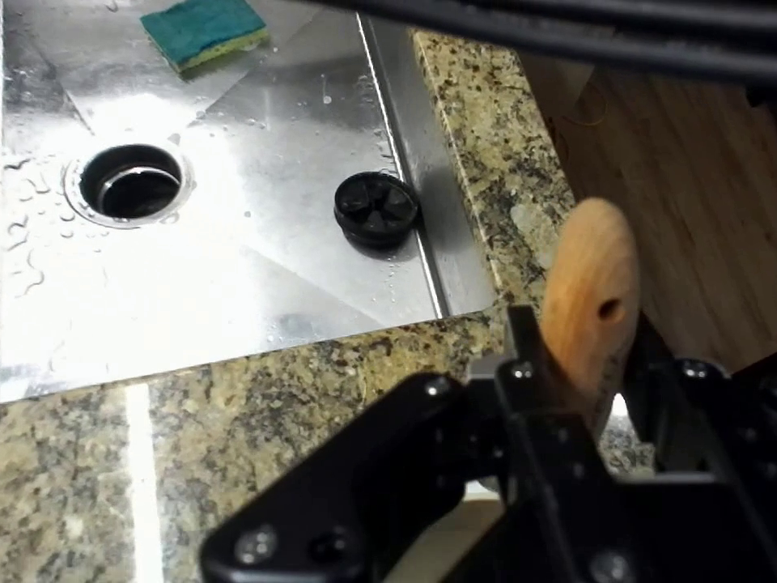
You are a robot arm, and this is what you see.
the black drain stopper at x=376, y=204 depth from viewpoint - 60.8 centimeters
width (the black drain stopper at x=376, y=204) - 8.6 centimeters
